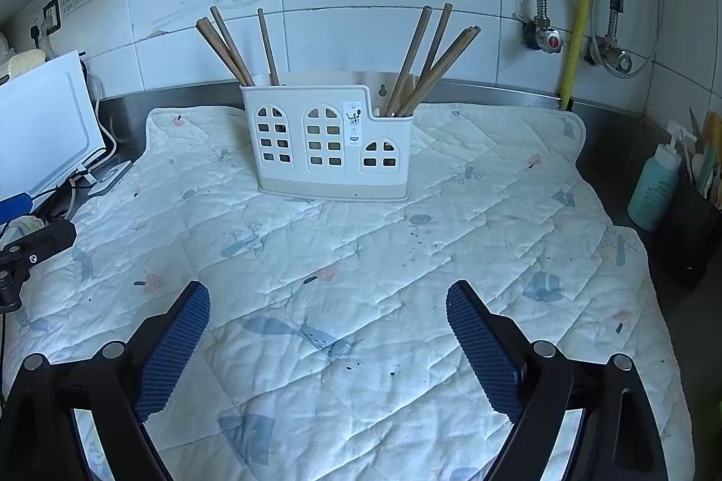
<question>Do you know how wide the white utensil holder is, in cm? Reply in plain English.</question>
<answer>Edge to edge, the white utensil holder spans 18.7 cm.</answer>
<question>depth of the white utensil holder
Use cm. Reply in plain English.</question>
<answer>The camera is separated from the white utensil holder by 35.6 cm.</answer>
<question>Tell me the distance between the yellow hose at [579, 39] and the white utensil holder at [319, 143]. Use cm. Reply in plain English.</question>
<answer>The real-world distance between the yellow hose at [579, 39] and the white utensil holder at [319, 143] is approximately 42.7 cm.</answer>
